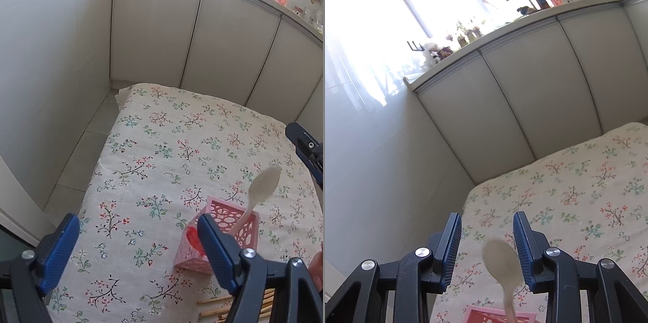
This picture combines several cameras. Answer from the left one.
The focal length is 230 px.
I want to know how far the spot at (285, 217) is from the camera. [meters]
0.335

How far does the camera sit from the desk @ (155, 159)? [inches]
14.2

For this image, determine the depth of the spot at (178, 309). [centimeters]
20.2

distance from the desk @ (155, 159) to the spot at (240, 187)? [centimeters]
18.6

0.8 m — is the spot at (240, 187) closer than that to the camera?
Yes

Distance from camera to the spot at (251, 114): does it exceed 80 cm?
No

